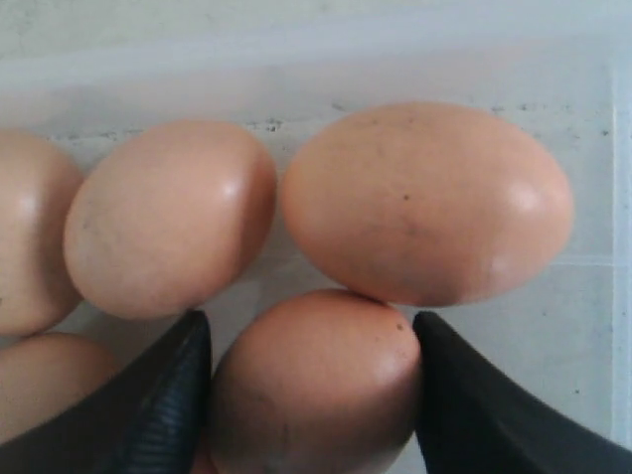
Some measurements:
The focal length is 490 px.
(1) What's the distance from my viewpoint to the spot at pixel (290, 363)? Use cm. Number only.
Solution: 8.7
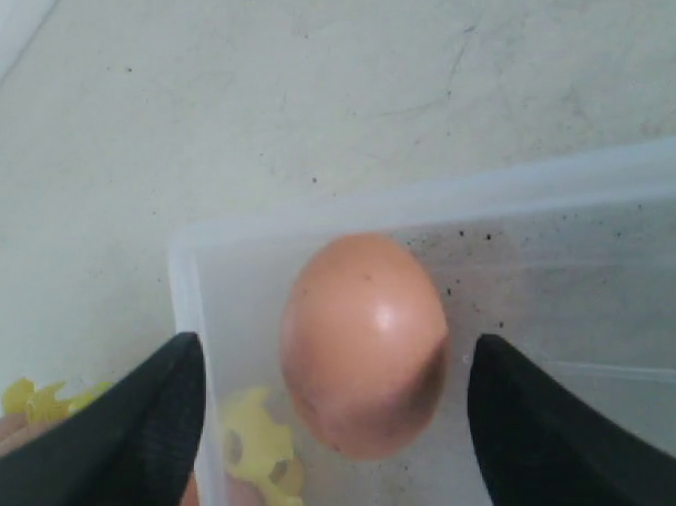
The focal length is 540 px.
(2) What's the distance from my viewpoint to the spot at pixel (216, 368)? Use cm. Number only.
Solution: 22.6
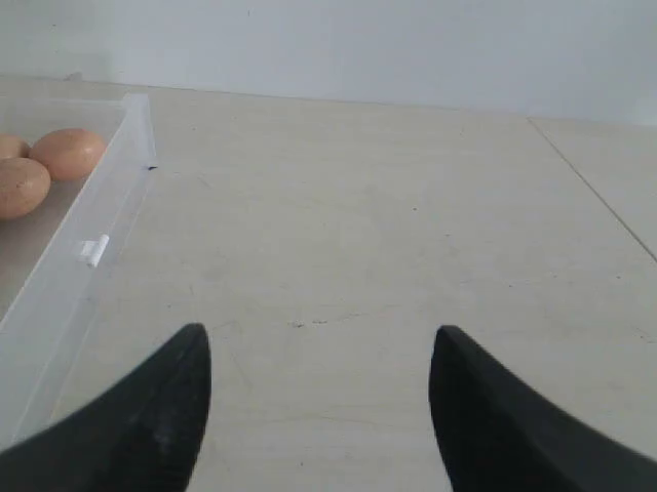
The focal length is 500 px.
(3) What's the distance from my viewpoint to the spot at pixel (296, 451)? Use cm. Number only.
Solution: 27.1
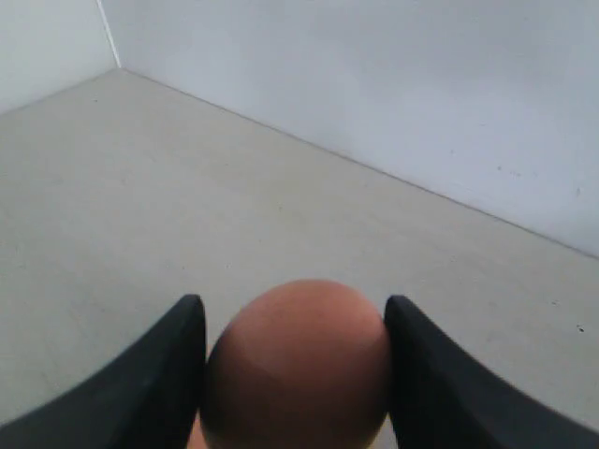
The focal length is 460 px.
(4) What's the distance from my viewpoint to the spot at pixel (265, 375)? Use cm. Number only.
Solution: 9.0
